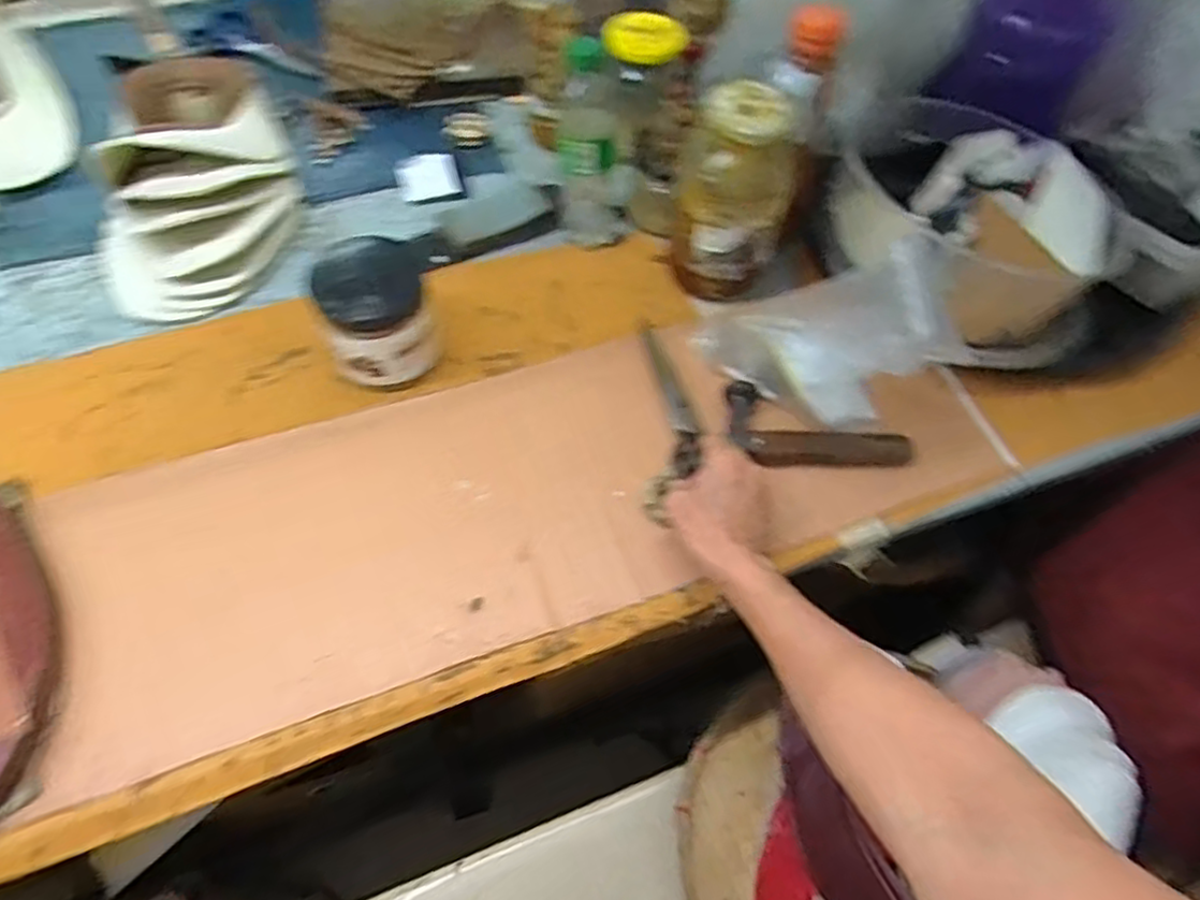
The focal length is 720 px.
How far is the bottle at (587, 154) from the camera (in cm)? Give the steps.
Edges: (584, 35), (595, 247)
Actual span ≈ 19.2 cm
Span in the image = √((595 − 584)² + (247 − 35)²) = 212 px
Depth = focal length × actual span ÷ span in the image = 720 × 19.2 ÷ 212 = 65.2 cm
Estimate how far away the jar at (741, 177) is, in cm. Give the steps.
Edges: (750, 78), (719, 302)
Actual span ≈ 19.7 cm
Span in the image = √((750 − 719)² + (302 − 78)²) = 226 px
Depth = focal length × actual span ÷ span in the image = 720 × 19.7 ÷ 226 = 62.8 cm
